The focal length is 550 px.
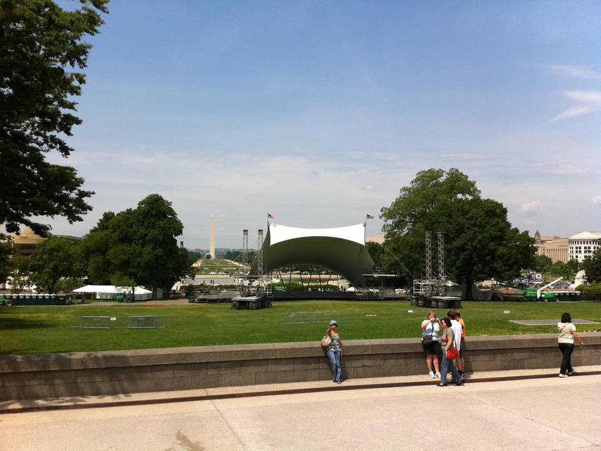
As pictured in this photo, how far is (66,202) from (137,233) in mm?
45015

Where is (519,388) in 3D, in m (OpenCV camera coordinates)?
(4.13, 3.07, 10.39)

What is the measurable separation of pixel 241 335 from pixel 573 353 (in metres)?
8.77

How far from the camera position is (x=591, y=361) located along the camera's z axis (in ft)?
40.9

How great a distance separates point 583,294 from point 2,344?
56.0 metres

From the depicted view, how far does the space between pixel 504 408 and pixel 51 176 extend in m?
13.2

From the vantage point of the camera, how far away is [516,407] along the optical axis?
8992 mm

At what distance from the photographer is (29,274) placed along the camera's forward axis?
5938 centimetres

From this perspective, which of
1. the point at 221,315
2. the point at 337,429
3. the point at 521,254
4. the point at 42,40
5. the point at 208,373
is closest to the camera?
the point at 337,429

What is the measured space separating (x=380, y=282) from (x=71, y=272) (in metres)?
35.4

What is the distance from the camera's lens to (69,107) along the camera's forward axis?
16.6 meters

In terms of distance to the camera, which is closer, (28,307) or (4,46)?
(4,46)

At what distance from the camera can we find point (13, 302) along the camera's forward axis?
4994 centimetres

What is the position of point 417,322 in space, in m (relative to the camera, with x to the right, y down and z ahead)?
(4.33, 3.61, 20.41)

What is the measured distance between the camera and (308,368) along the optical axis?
10406mm

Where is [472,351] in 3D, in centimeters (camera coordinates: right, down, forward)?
(357, 260, 1141)

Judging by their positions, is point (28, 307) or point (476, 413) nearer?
point (476, 413)

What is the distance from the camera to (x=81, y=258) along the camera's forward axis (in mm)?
61406

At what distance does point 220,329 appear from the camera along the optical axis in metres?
21.1

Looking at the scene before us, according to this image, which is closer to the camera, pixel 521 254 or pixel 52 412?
pixel 52 412

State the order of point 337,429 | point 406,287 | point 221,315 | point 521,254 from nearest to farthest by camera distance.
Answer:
point 337,429, point 221,315, point 521,254, point 406,287

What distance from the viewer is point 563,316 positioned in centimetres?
1138

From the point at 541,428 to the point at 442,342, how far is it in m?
3.04
